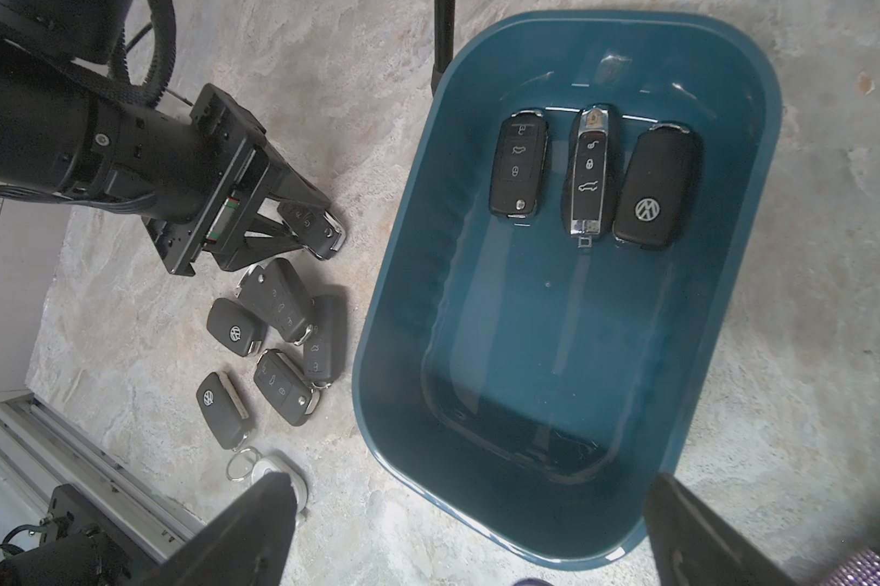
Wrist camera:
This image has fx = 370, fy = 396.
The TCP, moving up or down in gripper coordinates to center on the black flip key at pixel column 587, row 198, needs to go 2.8 centimetres up.
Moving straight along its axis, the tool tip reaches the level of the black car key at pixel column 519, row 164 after 18.4 centimetres.
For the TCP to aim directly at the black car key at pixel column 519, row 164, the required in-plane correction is 3.2 centimetres to the right and 4.1 centimetres up.
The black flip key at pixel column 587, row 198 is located 17.1 centimetres from the end effector's fingertips.
